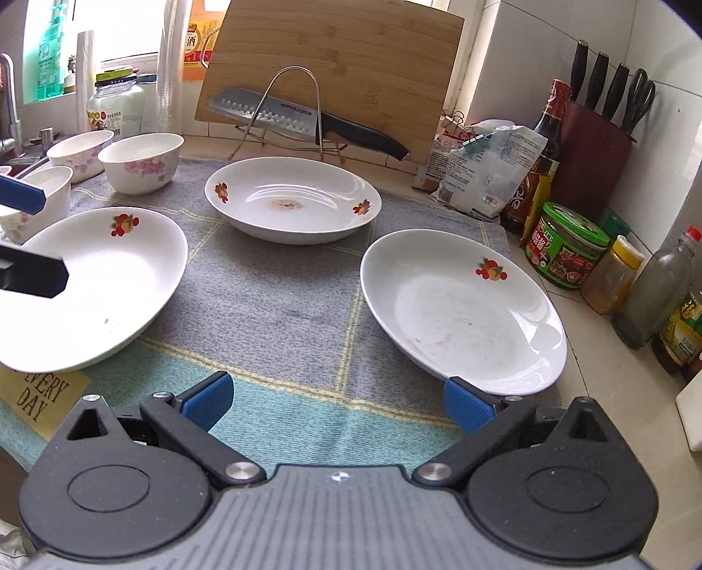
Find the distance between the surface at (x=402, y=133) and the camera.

Roughly 395 millimeters.

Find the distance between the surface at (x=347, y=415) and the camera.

Roughly 181 millimeters.

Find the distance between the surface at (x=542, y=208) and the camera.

Roughly 371 millimeters.

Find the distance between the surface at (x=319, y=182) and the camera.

Roughly 372 millimeters.

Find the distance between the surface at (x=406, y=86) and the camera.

Roughly 368 millimeters.

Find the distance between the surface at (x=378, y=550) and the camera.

Roughly 35 millimeters.

